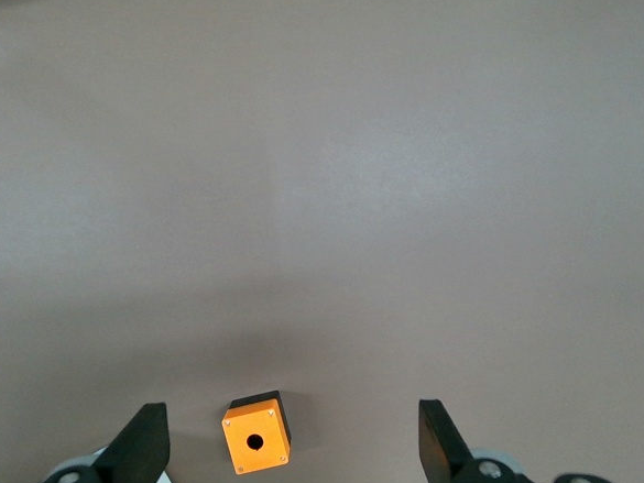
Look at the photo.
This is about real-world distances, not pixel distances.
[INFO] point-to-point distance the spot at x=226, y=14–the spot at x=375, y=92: 22.9 centimetres
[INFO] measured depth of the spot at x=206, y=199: 59.3 centimetres
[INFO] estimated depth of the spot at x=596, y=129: 58.5 centimetres
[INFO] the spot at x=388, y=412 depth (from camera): 60.6 centimetres
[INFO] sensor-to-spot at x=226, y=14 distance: 58.1 centimetres
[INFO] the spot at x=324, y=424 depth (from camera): 60.8 centimetres
